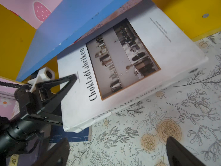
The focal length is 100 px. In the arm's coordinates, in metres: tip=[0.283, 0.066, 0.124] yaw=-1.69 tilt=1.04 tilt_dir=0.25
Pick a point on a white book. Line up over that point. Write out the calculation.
White book: pixel (130, 61)
Going straight down, the gripper lands at: (150, 141)
Error right in the picture ≈ 0.008 m (measured parallel to the ground, though from here the point appears left of the landing spot)
Error up in the picture ≈ 0.113 m
Picture right, in the arm's axes = (cos(yaw), sin(yaw)) = (cos(-1.69), sin(-1.69)) = (-0.119, -0.993)
Picture up, in the arm's axes = (-sin(yaw), cos(yaw)) = (0.993, -0.119)
Move = error right × picture right + error up × picture up = 0.008 × (-0.119, -0.993) + 0.113 × (0.993, -0.119) = (0.111, -0.021) m
Target = tip + move = (0.283, 0.066) + (0.111, -0.021) = (0.394, 0.045) m
Length of the move = √(0.111² + (-0.021)²) = 0.113 m
Lined up already (within 0.02 m)? 0.113 ≥ 0.02, so no
